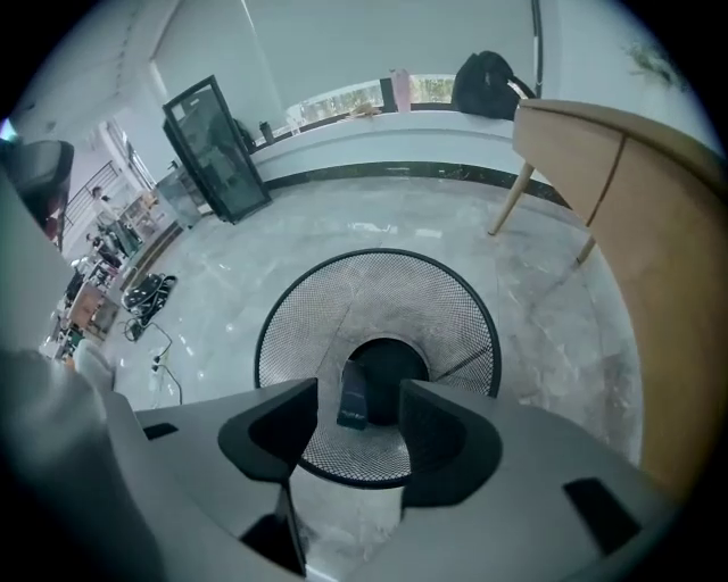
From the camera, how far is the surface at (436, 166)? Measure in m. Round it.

0.82

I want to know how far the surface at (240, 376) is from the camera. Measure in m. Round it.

0.42

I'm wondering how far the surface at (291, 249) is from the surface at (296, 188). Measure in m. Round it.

0.91

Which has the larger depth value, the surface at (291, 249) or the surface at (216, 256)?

surface at (216, 256)

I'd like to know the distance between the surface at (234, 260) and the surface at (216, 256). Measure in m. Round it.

0.27

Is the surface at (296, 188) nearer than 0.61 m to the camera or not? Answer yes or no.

no

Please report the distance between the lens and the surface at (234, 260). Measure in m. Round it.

0.79

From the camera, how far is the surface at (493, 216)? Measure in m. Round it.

0.59

